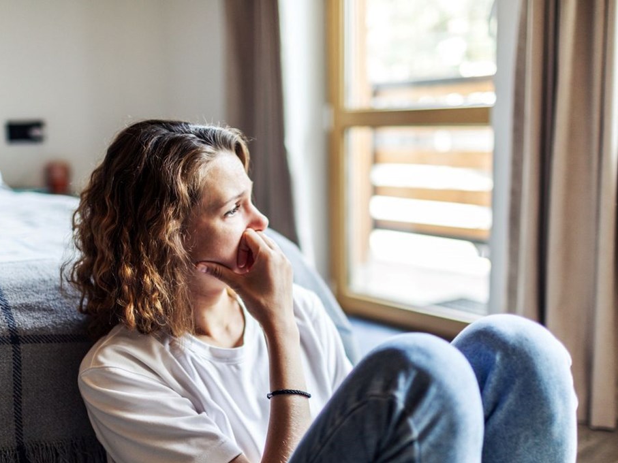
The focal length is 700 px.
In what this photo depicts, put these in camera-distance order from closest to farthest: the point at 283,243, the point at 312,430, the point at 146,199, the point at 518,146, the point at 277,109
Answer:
the point at 312,430 < the point at 146,199 < the point at 283,243 < the point at 518,146 < the point at 277,109

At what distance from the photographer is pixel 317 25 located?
322cm

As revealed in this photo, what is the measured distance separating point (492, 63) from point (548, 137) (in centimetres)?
68

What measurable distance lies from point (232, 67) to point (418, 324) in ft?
4.72

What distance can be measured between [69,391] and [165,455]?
0.80 ft

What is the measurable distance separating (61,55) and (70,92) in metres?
0.18

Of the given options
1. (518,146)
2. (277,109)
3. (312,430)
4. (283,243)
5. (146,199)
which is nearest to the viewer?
(312,430)

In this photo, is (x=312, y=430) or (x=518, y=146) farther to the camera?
(x=518, y=146)

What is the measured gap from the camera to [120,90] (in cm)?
351

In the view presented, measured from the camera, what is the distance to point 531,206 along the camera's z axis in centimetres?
207

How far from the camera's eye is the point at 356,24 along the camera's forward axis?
3.20 metres

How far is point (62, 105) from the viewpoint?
3.33 m

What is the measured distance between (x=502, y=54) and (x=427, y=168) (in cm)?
93

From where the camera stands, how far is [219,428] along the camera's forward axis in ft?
3.18

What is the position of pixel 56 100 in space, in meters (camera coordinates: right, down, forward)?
(-1.22, -0.63, 3.31)

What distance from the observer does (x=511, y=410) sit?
2.88 feet

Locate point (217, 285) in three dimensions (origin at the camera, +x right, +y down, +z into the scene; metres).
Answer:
(-0.14, 0.08, 1.06)

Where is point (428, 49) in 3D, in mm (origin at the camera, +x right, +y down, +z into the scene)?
(498, -763, 2947)

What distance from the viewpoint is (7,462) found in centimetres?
97

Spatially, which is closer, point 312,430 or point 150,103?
point 312,430

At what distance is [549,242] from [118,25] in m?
2.44

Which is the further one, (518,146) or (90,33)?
(90,33)

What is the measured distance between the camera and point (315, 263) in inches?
132
